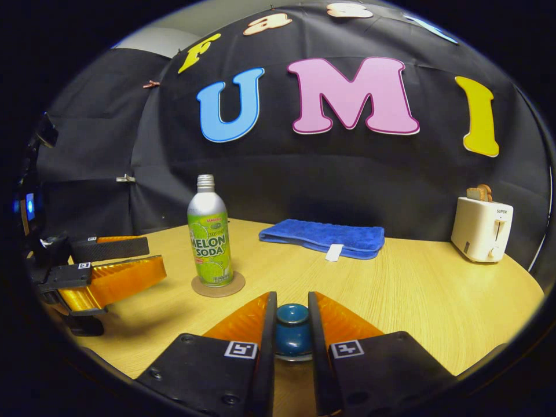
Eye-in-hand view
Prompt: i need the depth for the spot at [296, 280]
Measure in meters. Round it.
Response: 0.33 m

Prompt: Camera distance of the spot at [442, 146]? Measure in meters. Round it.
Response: 0.34 m

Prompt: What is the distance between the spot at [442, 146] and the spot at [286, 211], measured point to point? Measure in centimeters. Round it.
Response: 60 cm

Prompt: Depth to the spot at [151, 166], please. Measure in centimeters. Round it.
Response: 84 cm

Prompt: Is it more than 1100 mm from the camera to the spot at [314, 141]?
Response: nope

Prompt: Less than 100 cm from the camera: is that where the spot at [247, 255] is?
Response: yep

